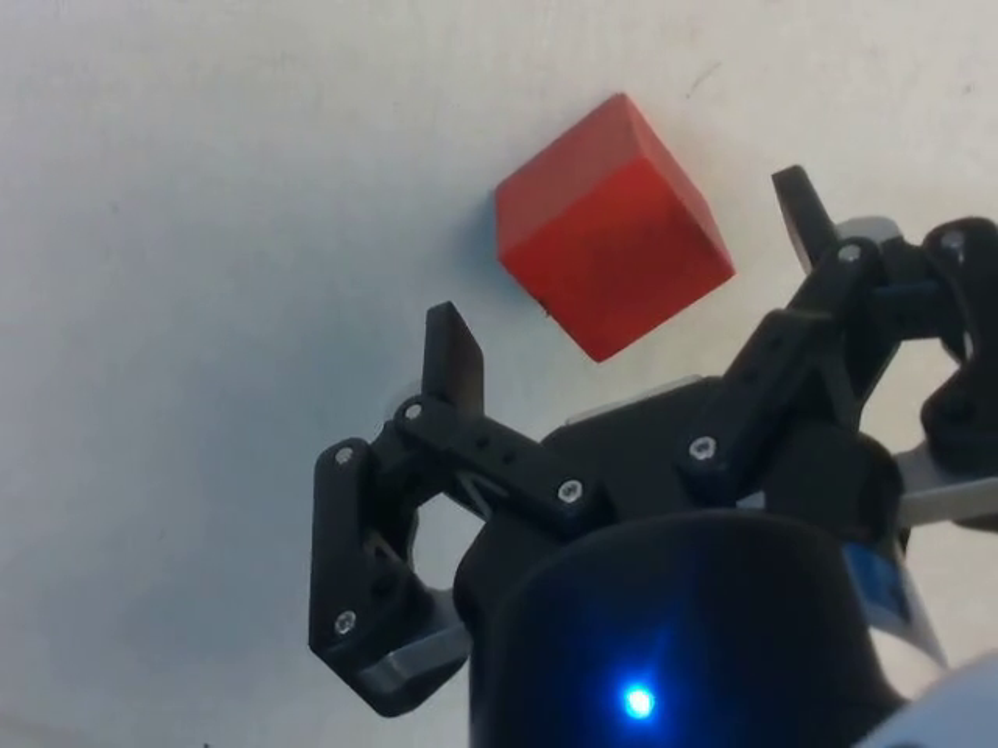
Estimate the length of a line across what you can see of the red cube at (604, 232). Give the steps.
Real size ≈ 6.4 cm
Endpoints: (544, 152), (668, 318)
Apparent size = √((668 - 544)² + (318 - 152)²) = 207 px
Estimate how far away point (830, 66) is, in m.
0.285
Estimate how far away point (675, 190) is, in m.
0.255
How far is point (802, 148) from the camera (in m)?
0.300
